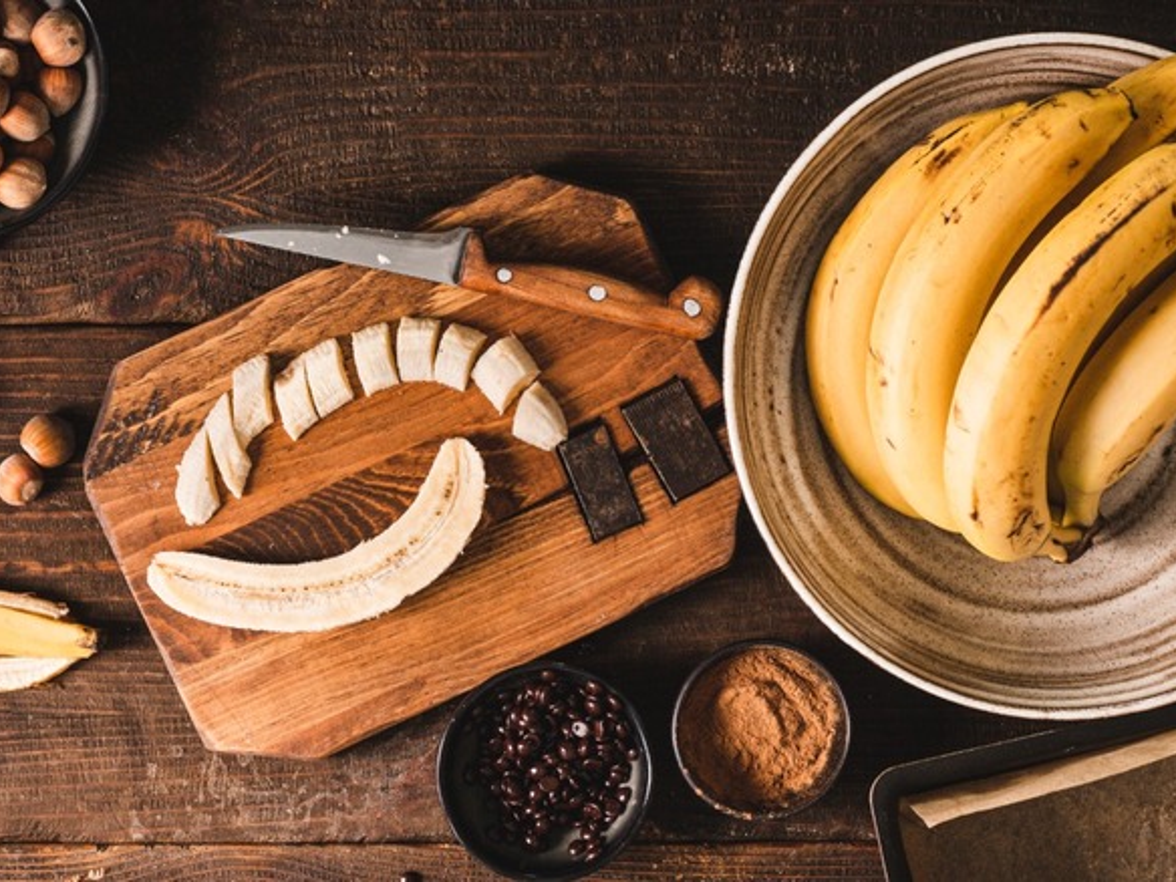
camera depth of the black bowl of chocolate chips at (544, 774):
68 cm
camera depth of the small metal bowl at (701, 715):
69 cm
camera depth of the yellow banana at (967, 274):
54 cm
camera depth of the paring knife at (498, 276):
68 cm
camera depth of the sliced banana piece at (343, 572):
69 cm
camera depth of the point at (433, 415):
70 cm
